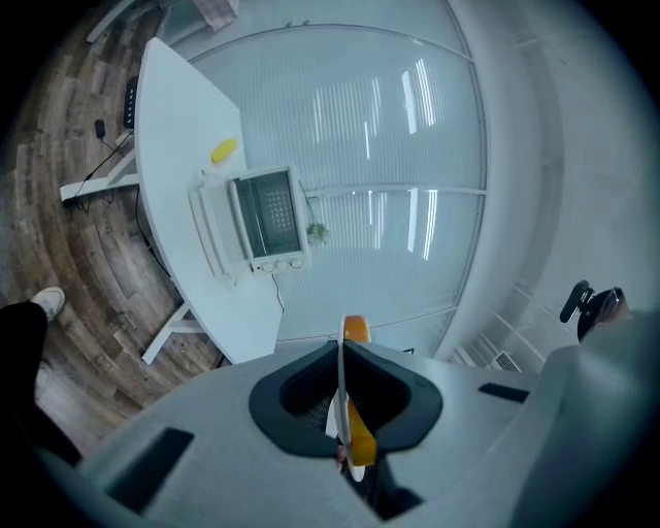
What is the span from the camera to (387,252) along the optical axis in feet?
3.273

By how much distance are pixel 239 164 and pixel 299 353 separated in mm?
829

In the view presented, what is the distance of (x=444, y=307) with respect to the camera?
1.344 metres

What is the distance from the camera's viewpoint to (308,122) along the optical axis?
620mm

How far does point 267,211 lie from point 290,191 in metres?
0.124

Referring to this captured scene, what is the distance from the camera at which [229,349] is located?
1.279 ft

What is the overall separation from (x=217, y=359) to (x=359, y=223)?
1629 millimetres

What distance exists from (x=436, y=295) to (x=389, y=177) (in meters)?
1.089

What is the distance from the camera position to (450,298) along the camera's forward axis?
4.250 feet

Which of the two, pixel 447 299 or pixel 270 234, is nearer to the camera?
pixel 270 234

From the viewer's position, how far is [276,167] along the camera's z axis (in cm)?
48.8

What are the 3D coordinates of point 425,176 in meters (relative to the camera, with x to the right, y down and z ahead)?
(0.552, -0.527, 0.794)

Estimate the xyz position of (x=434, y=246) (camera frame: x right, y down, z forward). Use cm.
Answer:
(73.3, -12.2, 102.0)

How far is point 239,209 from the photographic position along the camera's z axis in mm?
533

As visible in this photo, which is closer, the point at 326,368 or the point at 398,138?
the point at 326,368

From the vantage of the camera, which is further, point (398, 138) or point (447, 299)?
point (447, 299)

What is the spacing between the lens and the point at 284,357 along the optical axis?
0.078 m
